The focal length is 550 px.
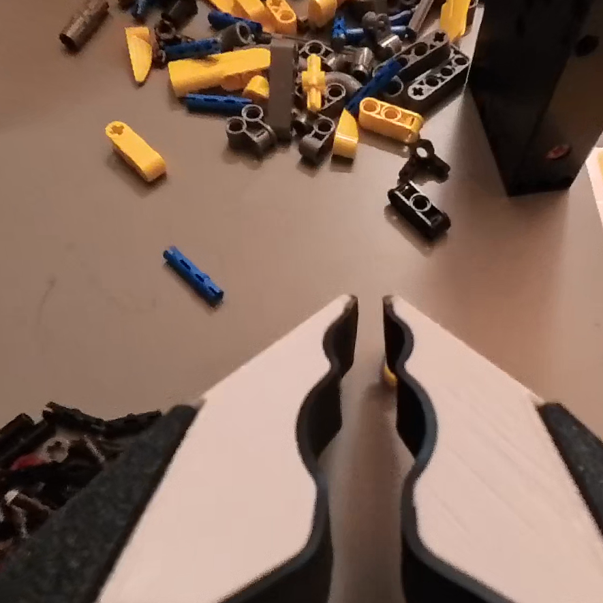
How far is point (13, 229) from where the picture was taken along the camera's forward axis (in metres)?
0.20

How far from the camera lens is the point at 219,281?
0.18 metres

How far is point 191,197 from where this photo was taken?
199 millimetres

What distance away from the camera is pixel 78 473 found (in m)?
0.15

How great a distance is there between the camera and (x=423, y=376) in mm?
100

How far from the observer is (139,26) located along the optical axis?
0.781ft

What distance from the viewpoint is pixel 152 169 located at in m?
0.20
